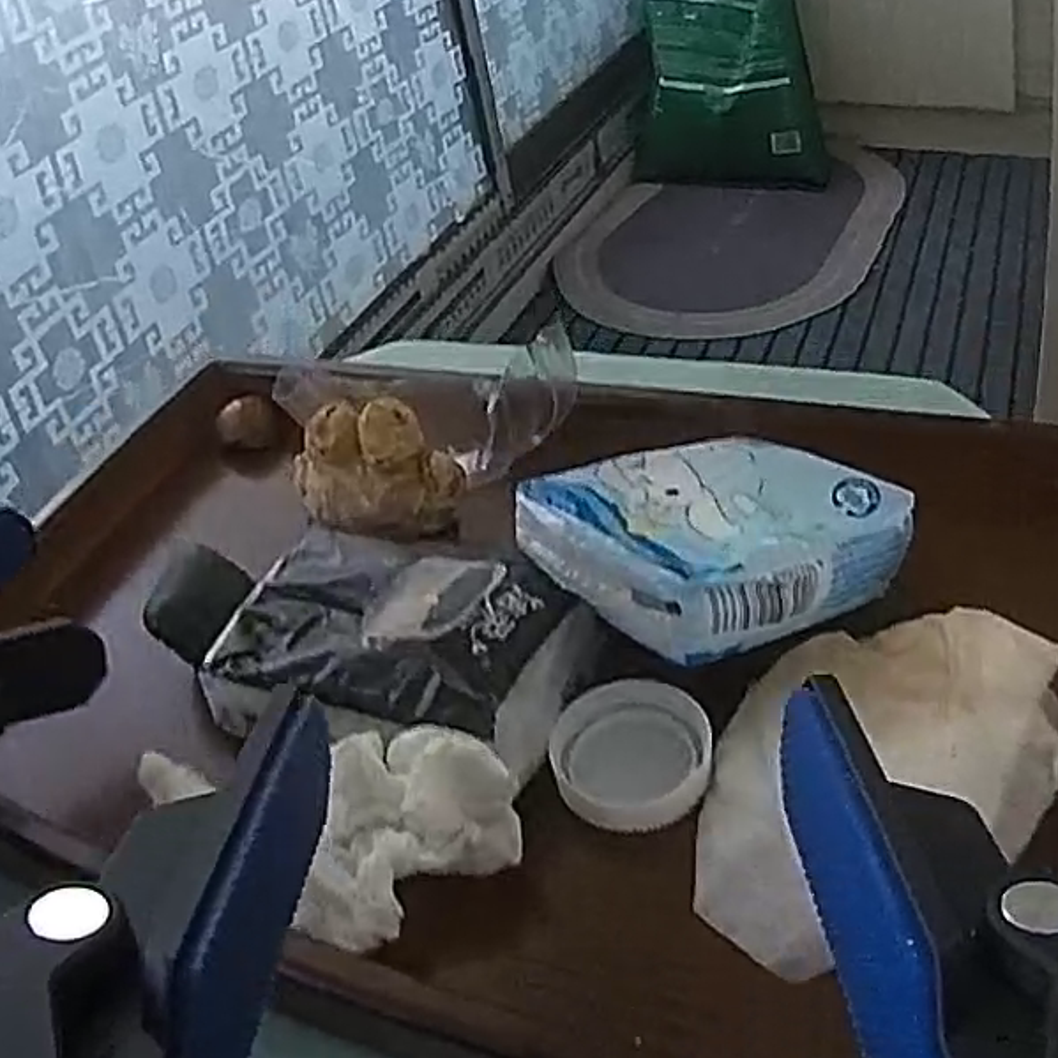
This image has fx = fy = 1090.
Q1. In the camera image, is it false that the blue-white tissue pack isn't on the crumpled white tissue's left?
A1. No

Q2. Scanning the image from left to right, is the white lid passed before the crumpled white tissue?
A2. No

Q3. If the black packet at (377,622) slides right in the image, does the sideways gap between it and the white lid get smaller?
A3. Yes

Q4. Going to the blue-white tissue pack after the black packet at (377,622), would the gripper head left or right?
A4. Right

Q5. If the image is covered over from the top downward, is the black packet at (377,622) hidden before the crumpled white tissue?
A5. Yes

